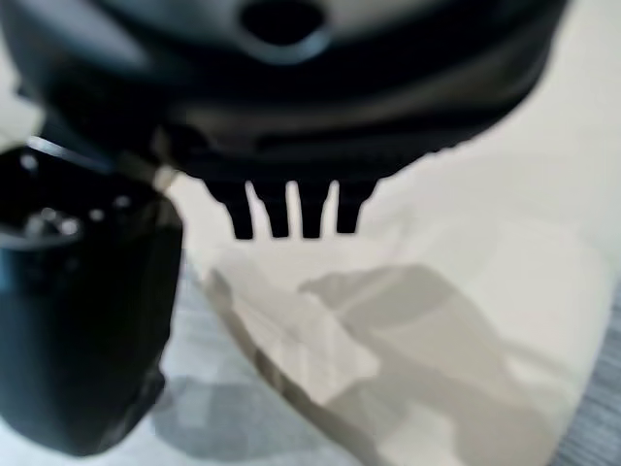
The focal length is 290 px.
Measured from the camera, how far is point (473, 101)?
2.13 inches

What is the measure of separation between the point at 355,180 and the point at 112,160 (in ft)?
0.192

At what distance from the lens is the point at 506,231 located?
0.226m

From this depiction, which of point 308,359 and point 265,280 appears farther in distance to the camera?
point 265,280

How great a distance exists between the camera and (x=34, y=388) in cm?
7.1

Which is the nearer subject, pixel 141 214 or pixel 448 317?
pixel 141 214

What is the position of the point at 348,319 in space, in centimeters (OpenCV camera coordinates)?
(3.4, 6.5, 25.0)

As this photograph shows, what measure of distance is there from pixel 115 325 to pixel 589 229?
0.296 meters

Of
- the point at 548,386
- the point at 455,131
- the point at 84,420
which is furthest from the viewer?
the point at 548,386

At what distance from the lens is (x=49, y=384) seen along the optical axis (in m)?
0.071

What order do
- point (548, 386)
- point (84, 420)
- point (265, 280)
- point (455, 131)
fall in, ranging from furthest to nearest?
point (265, 280), point (548, 386), point (84, 420), point (455, 131)

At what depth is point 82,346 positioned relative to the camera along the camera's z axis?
0.070 metres

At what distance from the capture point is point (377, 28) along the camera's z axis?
0.042 metres

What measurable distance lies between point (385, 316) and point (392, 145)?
19.6cm

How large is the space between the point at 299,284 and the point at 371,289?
74mm

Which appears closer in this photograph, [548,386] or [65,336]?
[65,336]

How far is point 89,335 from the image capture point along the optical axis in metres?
0.070

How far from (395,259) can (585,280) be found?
0.441 feet

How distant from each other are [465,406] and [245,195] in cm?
19.8

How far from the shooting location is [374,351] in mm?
229

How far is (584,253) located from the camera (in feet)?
0.701

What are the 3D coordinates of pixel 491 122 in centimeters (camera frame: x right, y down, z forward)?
(3.8, -2.5, 6.1)

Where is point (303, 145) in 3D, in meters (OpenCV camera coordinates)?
(-0.001, -0.021, 0.062)
